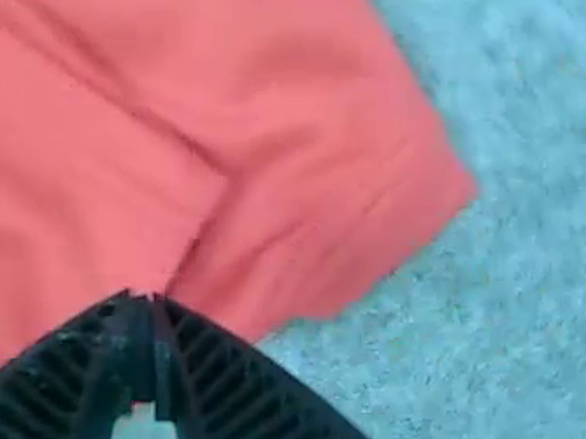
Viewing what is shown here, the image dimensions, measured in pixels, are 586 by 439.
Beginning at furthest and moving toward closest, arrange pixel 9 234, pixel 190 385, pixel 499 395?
pixel 499 395
pixel 9 234
pixel 190 385

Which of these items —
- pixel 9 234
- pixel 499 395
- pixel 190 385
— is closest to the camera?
pixel 190 385

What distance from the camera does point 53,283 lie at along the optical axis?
0.668 feet

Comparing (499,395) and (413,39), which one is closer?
(413,39)

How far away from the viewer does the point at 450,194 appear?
227mm

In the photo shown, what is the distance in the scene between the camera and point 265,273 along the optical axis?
0.213 meters

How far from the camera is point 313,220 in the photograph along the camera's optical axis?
0.701 feet

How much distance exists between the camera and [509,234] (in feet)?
0.794

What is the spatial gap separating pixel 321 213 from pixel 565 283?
0.288 feet

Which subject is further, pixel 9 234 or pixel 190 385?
pixel 9 234

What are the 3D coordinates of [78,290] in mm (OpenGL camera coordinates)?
(-56, -19, -205)

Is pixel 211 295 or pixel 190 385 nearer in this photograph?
pixel 190 385

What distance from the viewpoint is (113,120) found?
0.198 m

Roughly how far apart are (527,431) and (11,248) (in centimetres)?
17.5

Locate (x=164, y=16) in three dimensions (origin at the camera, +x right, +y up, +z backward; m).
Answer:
(-0.032, 0.050, -0.195)

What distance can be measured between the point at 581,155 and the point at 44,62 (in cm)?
15.3

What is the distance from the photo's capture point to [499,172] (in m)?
0.234

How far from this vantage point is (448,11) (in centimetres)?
21.8

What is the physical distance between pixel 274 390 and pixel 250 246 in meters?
0.104

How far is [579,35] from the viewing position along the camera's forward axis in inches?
8.99

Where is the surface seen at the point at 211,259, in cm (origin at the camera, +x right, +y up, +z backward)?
(-2.2, -1.1, -21.1)

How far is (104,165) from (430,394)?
0.409 feet

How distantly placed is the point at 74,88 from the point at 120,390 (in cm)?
10.1
